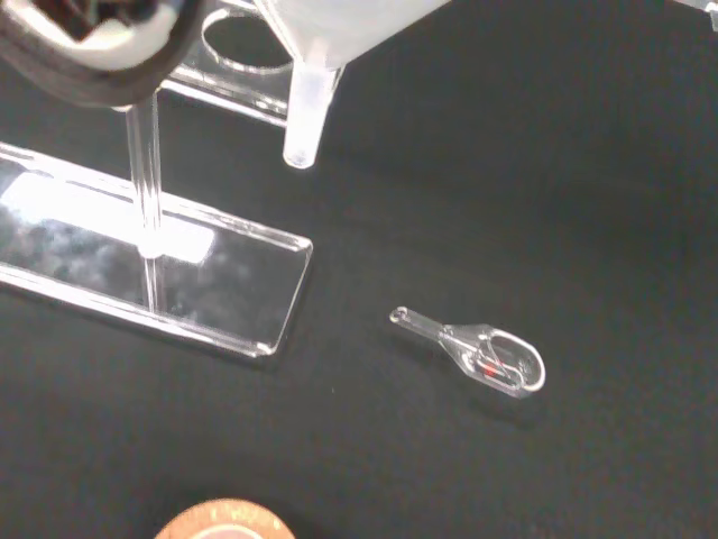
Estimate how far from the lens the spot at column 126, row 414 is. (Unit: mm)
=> 393 mm
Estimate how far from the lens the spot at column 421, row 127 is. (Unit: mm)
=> 600 mm
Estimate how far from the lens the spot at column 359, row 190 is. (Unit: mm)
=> 539 mm
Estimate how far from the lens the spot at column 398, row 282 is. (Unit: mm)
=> 491 mm
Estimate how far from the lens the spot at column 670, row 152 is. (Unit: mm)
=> 652 mm
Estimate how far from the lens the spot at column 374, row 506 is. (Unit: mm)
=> 391 mm
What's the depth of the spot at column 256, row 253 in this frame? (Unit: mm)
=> 479 mm
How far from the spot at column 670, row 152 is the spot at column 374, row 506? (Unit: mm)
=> 457 mm
